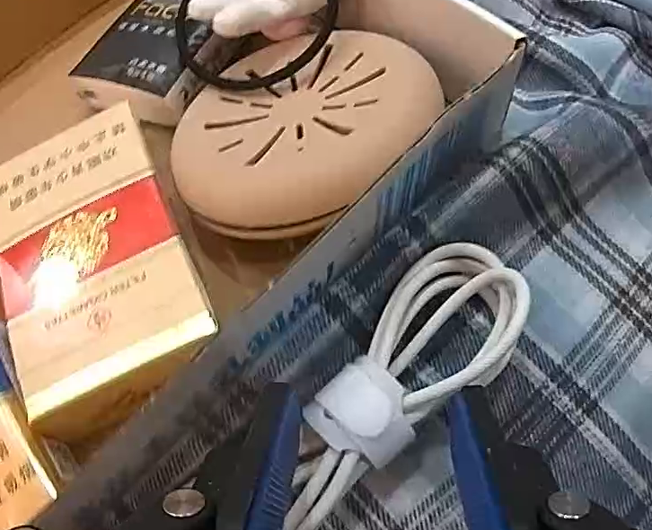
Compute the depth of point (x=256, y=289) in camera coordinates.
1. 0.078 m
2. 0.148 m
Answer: 2
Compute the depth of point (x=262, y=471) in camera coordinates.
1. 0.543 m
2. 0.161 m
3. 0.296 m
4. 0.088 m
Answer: 4
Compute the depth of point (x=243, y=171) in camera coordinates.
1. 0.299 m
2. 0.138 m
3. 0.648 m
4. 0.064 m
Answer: 2
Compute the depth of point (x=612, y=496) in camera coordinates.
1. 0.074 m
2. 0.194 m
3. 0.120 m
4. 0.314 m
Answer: 3
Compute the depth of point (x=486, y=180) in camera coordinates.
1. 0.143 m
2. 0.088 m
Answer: 1
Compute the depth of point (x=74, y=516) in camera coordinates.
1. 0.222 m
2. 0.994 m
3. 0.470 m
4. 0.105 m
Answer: 4
